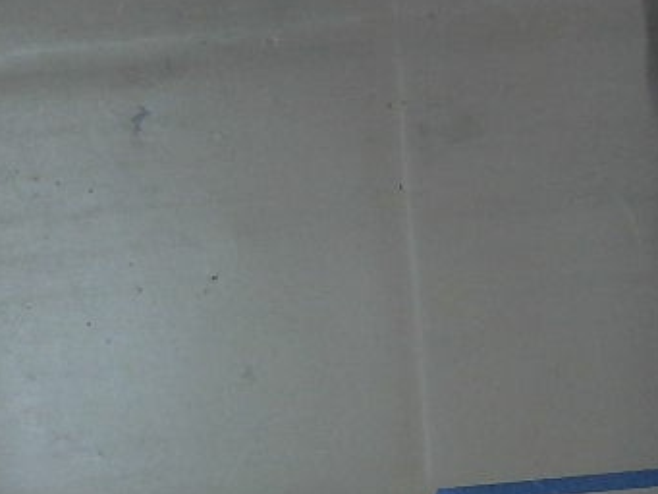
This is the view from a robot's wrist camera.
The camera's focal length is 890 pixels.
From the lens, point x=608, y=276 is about 43 centimeters away.
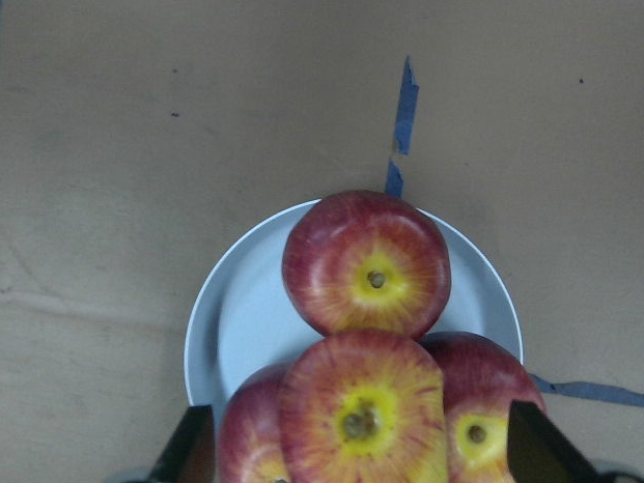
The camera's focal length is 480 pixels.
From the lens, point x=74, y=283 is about 28 centimeters away.
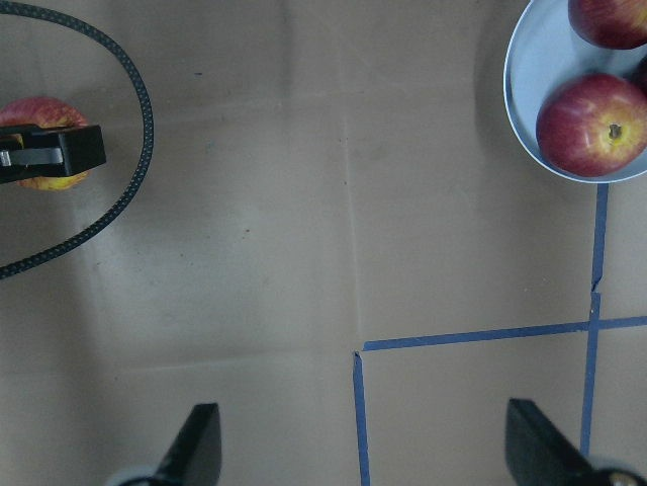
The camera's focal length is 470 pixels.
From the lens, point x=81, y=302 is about 45 centimeters away.
